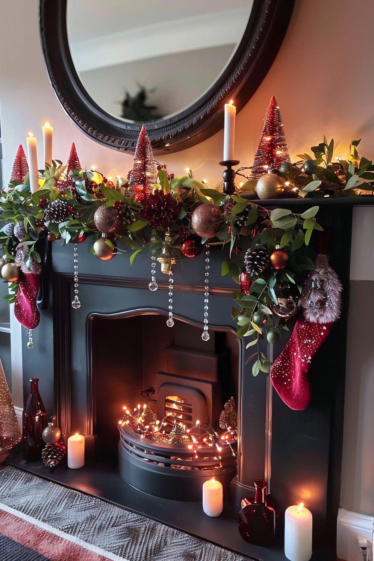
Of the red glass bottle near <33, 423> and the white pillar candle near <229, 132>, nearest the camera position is the white pillar candle.
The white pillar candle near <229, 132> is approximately 3 centimeters in width.
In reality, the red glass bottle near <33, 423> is 9 centimeters wide.
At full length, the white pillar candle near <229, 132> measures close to 17 centimeters.
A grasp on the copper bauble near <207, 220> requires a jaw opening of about 10 centimeters.
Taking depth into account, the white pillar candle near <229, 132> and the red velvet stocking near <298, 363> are 67 centimeters apart.
